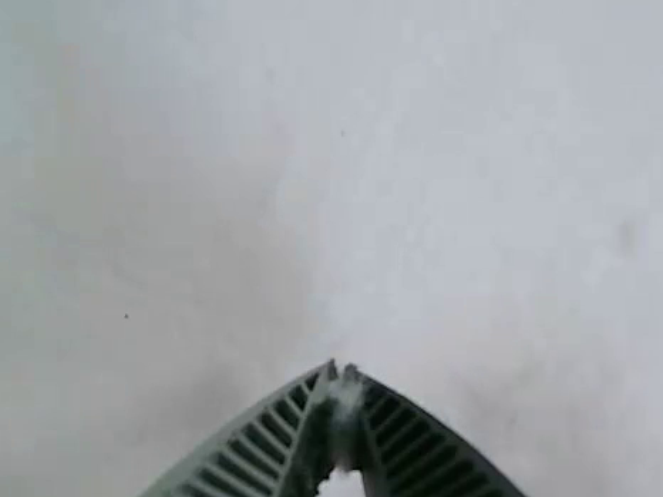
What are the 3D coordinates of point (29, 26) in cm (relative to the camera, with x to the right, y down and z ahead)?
(-7.4, -5.4, 16.5)

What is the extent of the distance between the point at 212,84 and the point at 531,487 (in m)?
0.123

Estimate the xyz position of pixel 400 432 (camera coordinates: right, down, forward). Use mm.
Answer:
(12, 31, 106)

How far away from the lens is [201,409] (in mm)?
152

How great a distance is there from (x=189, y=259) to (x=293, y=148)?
0.037 meters

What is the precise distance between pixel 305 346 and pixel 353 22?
0.265ft

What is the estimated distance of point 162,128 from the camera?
0.527 feet

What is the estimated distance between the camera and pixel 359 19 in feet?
0.531

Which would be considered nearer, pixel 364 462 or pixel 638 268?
pixel 364 462

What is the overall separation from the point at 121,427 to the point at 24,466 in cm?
2.4

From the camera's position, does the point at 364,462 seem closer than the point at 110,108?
Yes

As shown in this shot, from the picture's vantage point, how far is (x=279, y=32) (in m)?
0.162

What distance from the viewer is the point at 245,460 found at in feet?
0.325

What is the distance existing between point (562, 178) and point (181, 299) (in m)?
0.097

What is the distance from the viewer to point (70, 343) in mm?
155

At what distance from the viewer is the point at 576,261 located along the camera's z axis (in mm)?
152

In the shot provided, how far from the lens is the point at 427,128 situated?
15.8 centimetres

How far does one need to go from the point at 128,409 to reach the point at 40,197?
0.055m

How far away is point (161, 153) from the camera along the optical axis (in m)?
0.160

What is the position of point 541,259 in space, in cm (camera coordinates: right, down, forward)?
(5.1, 0.3, 15.3)

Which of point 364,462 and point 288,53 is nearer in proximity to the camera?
point 364,462
